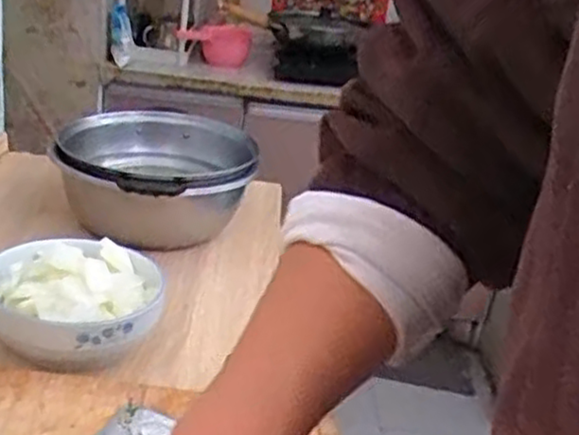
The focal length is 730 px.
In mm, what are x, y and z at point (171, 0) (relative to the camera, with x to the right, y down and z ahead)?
(-304, -552, 1883)

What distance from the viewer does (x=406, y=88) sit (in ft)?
0.99

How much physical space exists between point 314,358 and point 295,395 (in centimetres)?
1.7

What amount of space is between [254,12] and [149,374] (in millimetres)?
1672

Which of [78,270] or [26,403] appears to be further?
[78,270]

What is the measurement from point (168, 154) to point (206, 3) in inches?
41.39

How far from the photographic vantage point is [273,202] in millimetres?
1085

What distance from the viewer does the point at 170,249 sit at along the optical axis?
93.5 cm

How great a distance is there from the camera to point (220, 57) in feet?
6.76

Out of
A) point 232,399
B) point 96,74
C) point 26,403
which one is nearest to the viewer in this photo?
point 232,399

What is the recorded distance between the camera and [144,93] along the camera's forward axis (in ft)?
6.03

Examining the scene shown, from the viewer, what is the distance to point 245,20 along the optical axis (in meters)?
2.14

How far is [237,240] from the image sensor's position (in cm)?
97.1

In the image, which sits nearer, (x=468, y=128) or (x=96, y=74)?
(x=468, y=128)

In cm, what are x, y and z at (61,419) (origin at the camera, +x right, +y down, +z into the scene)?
(-18.7, 16.6, 57.9)

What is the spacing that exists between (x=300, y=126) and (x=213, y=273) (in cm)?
111.7

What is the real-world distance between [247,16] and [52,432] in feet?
5.75

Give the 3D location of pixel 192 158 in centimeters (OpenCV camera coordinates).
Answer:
(-14.4, -8.6, 107.6)

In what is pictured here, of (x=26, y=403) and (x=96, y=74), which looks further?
(x=96, y=74)

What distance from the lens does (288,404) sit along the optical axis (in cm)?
28.8

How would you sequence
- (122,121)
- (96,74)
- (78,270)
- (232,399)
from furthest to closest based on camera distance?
(96,74)
(122,121)
(78,270)
(232,399)

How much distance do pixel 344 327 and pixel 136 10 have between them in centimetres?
189.5

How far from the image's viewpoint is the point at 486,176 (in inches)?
13.05
